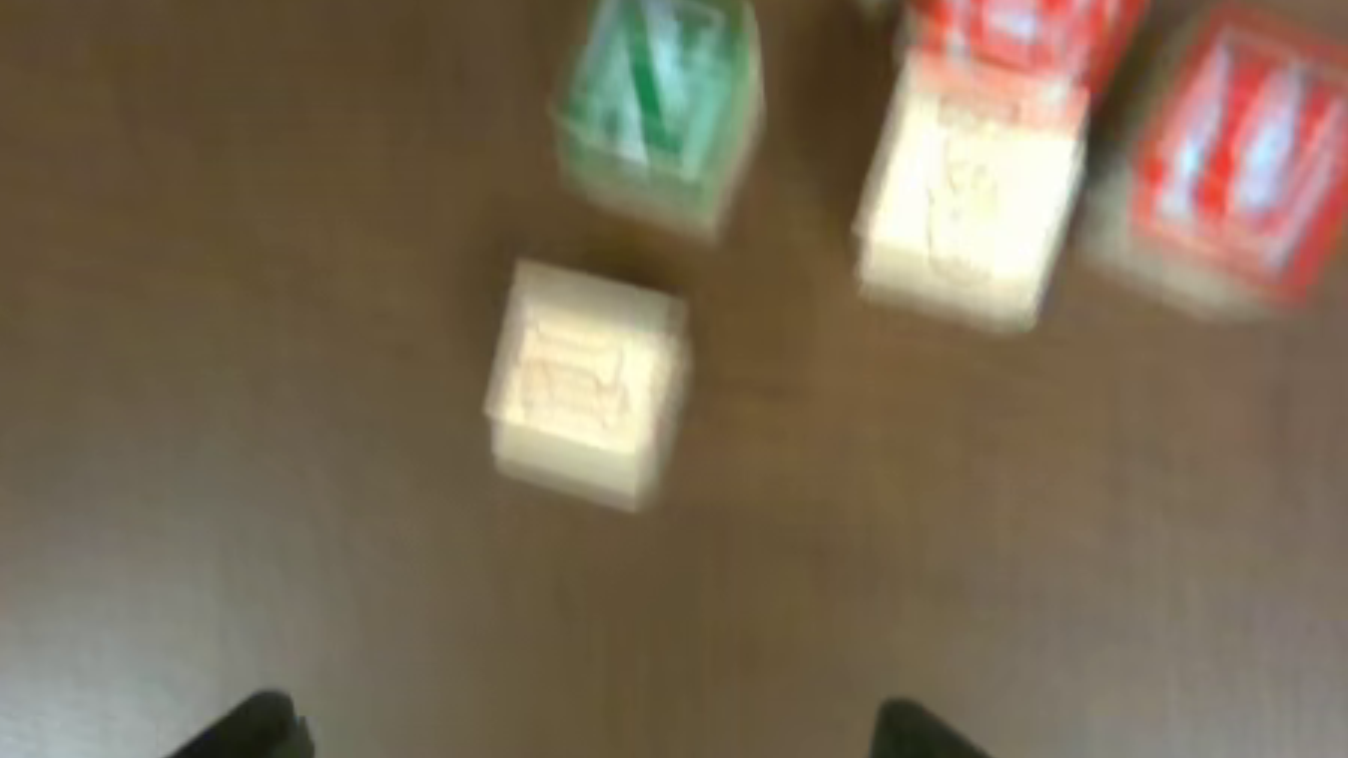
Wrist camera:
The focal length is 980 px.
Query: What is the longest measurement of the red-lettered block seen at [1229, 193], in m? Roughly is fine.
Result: 0.06 m
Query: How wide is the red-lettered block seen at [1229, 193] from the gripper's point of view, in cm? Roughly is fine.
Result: 4 cm
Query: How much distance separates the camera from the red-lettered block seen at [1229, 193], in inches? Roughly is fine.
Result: 6 in
